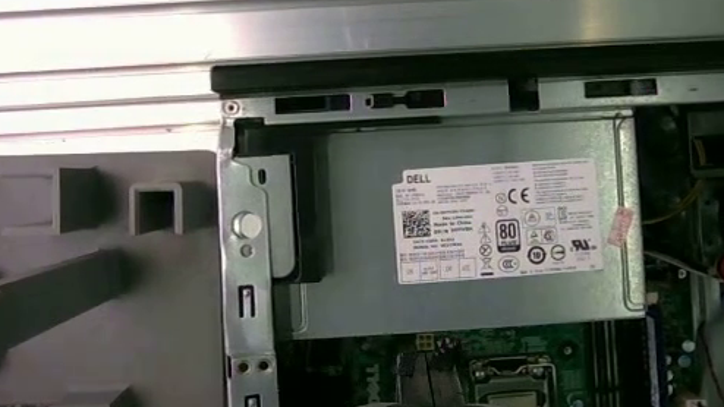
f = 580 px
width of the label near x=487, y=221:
4.1 cm
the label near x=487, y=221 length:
7.6 cm
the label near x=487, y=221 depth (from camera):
21.7 cm
